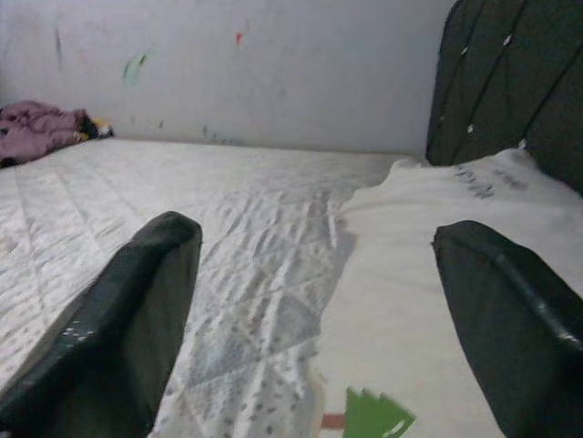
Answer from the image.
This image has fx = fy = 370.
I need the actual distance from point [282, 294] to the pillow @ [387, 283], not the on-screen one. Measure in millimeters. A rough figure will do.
Close to 235 millimetres.
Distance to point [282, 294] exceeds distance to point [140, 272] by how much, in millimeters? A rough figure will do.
Point [282, 294] is farther by 448 millimetres.
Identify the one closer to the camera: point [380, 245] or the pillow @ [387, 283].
The pillow @ [387, 283] is closest.
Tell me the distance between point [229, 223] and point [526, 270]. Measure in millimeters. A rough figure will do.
About 688 millimetres.
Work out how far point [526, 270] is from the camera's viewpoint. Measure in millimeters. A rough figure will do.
Estimated at 71 millimetres.
